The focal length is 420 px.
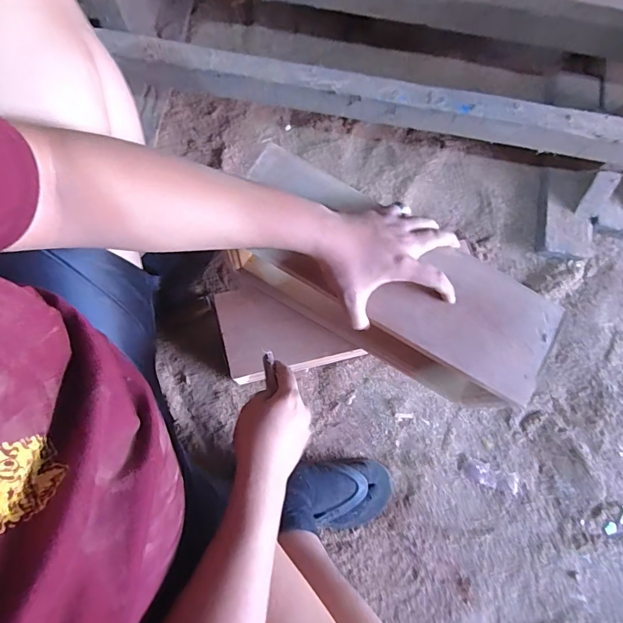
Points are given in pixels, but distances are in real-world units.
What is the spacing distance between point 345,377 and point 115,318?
1.369 ft

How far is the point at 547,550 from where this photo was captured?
0.70 meters

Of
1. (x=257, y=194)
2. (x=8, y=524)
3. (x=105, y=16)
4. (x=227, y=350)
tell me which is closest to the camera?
(x=8, y=524)

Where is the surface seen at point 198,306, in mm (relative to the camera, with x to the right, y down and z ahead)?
(-201, -9, 729)

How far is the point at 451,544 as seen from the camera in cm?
69.7

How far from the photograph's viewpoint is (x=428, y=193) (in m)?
0.81

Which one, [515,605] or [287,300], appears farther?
[515,605]

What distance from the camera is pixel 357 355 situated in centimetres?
74.3

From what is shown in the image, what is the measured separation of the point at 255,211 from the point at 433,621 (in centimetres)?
71.1

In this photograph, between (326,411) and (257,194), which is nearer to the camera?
(257,194)

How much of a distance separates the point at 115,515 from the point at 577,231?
32.69 inches

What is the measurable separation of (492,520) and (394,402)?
25.2cm

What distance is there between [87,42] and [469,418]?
746mm

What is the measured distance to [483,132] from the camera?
631mm

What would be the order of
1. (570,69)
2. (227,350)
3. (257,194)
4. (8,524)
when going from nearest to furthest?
(8,524) < (257,194) < (227,350) < (570,69)

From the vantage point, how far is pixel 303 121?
830 mm

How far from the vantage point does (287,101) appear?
0.63m

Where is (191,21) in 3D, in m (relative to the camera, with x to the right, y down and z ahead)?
(-0.239, -0.574, 0.840)

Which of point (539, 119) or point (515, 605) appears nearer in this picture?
point (539, 119)

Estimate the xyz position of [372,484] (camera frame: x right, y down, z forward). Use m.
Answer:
(0.098, 0.284, 0.677)

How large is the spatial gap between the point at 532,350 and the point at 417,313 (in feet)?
0.43

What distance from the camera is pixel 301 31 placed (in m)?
0.84

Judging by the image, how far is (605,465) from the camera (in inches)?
28.92
